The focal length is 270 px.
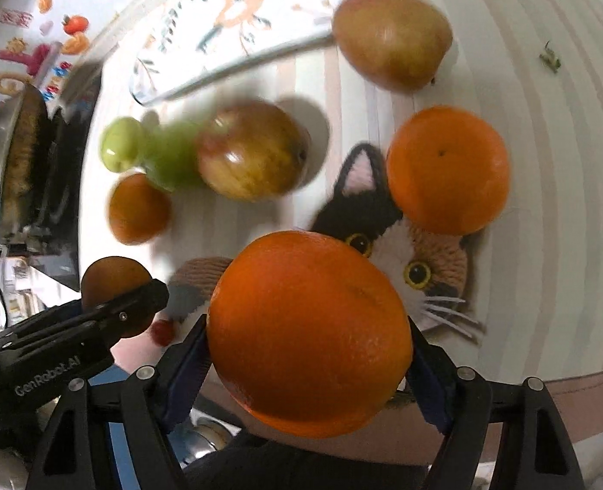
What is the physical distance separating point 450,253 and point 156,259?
242 mm

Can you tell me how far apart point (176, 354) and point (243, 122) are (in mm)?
108

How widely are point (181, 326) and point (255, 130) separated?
0.596 ft

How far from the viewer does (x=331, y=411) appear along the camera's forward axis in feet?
0.23

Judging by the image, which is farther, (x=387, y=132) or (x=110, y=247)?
(x=110, y=247)

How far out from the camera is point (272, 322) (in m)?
0.07

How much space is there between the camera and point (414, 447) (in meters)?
0.14

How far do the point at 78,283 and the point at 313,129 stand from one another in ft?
1.39

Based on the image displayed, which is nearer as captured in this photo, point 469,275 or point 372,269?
point 372,269

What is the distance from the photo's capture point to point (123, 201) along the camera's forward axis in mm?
179

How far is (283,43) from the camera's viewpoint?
0.521 ft

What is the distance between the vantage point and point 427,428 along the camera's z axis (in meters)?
0.14

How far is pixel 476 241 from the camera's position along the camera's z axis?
0.13 metres

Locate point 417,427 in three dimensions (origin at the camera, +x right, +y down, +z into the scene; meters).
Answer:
(0.079, 0.125, 0.138)

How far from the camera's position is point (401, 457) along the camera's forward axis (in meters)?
0.14

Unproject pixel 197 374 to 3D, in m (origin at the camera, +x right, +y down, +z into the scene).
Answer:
(-0.037, 0.046, 0.082)

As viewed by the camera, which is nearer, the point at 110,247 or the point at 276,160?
the point at 276,160

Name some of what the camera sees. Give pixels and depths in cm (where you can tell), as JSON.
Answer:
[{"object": "brownish apple", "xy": [393, 41], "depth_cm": 9.1}, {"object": "red-yellow apple", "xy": [255, 149], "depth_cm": 12.2}, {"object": "striped mat", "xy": [566, 170]}]
